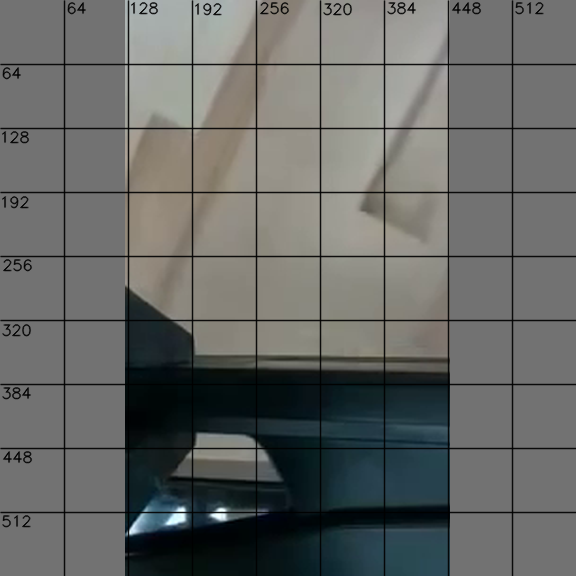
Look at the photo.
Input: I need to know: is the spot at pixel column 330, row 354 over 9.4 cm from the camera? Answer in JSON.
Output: {"estimate": true}
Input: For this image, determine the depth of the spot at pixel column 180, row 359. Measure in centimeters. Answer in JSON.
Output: {"estimate_cm": 9.8}
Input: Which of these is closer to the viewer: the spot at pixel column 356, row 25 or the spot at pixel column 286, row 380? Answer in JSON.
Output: {"estimate": "spot at pixel column 286, row 380"}
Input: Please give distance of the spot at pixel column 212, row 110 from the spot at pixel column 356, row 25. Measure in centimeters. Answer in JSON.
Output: {"estimate_cm": 3.8}
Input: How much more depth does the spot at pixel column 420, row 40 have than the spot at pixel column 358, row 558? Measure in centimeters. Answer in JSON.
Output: {"estimate_cm": 3.7}
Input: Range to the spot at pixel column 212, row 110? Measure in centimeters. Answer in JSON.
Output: {"estimate_cm": 15.3}
